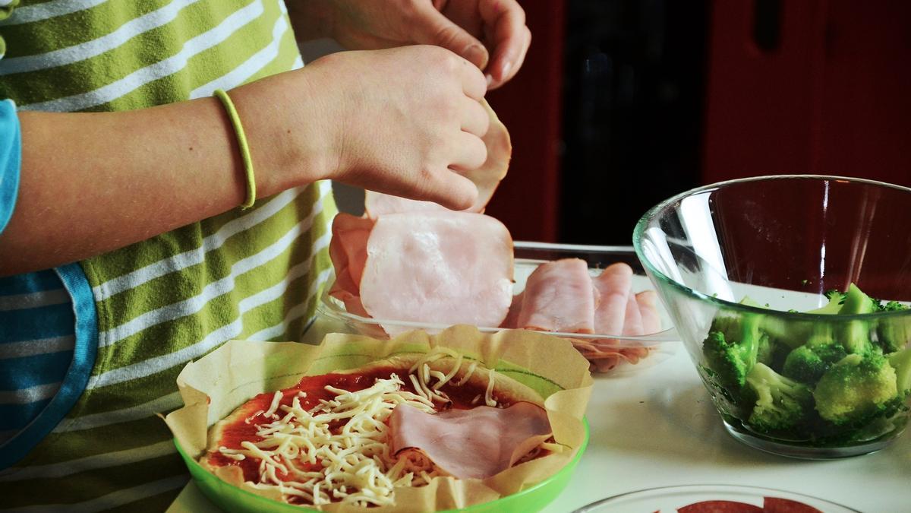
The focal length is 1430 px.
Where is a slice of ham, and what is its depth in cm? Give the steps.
Location: (471, 436)
Endpoints: (391, 438), (550, 436)
Span in pixels = sqrt((550 - 391)^2 + (438 - 436)^2) = 159 px
Actual span: about 9.0 cm
Distance = focal length * actual span / span in pixels = 1430 * 9.0 / 159 = 80.9 cm
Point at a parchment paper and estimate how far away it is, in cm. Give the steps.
Location: (358, 350)
Endpoints: (179, 384), (584, 405)
Span in pixels = sqrt((584 - 179)^2 + (405 - 384)^2) = 406 px
Actual span: about 24.4 cm
Distance = focal length * actual span / span in pixels = 1430 * 24.4 / 406 = 85.9 cm
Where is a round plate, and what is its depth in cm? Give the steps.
Location: (258, 502)
Endpoints: (203, 491), (564, 487)
Span in pixels = sqrt((564 - 203)^2 + (491 - 487)^2) = 361 px
Actual span: about 19.5 cm
Distance = focal length * actual span / span in pixels = 1430 * 19.5 / 361 = 77.2 cm
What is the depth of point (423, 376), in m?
0.887
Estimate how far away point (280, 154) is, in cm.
84.8
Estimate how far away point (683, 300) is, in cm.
83.5
